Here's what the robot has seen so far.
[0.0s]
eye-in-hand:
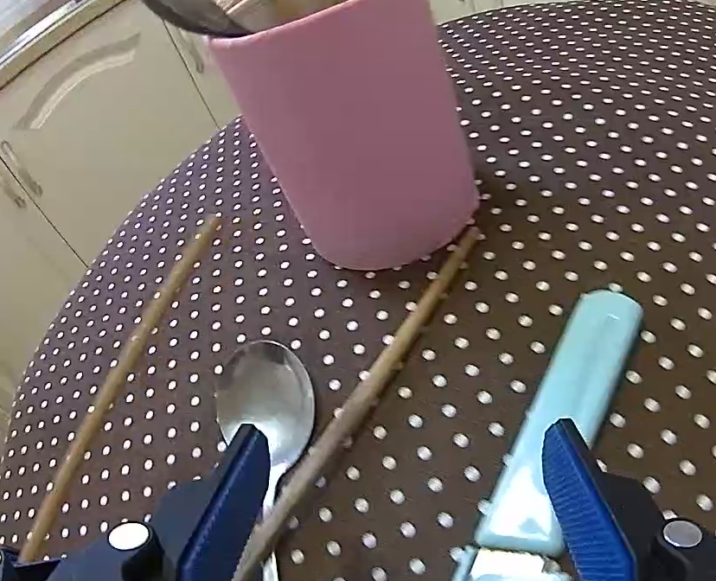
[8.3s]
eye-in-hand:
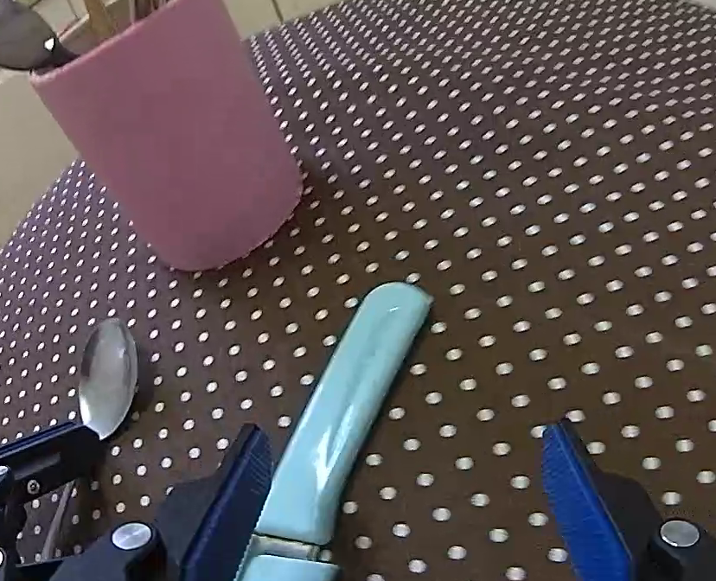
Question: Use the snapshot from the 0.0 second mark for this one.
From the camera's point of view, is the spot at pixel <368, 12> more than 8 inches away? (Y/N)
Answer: N

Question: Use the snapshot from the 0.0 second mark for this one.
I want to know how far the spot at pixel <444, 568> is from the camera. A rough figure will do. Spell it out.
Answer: six inches

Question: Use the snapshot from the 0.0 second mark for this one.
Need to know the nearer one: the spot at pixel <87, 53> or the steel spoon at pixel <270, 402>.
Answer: the steel spoon at pixel <270, 402>

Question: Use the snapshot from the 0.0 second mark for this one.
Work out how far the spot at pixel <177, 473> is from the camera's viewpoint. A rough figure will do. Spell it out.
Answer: eight inches

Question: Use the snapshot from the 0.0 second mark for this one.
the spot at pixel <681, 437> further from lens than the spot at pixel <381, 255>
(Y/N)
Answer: N

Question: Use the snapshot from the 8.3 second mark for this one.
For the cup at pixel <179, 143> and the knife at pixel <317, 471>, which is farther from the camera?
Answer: the cup

